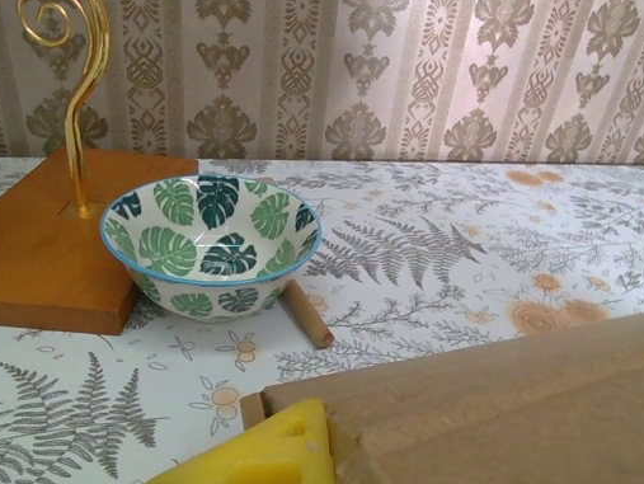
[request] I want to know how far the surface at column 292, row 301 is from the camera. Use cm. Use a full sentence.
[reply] Relative to the camera, the surface at column 292, row 301 sits at a depth of 31 cm.
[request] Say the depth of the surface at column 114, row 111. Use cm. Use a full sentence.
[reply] The camera is separated from the surface at column 114, row 111 by 47 cm.
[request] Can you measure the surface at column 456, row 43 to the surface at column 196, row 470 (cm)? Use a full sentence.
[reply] A straight line from the surface at column 456, row 43 to the surface at column 196, row 470 would be 53 cm long.
